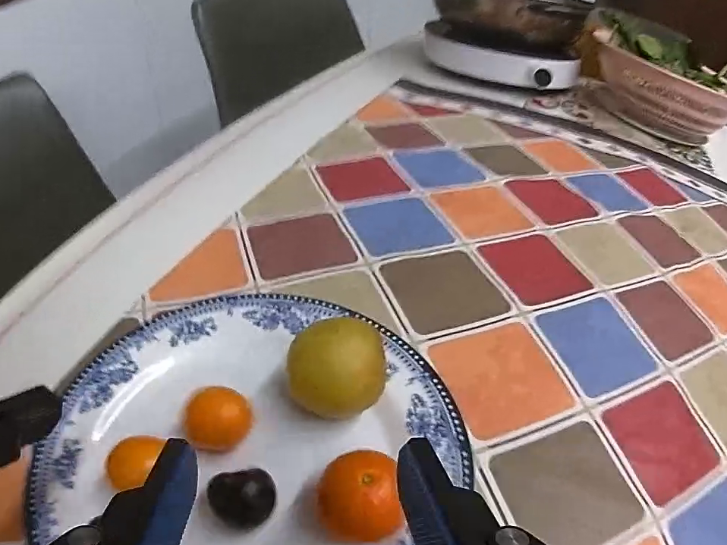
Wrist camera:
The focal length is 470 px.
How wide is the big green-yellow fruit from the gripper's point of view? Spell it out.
Four centimetres
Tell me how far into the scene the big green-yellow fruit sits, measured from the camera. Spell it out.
Twenty centimetres
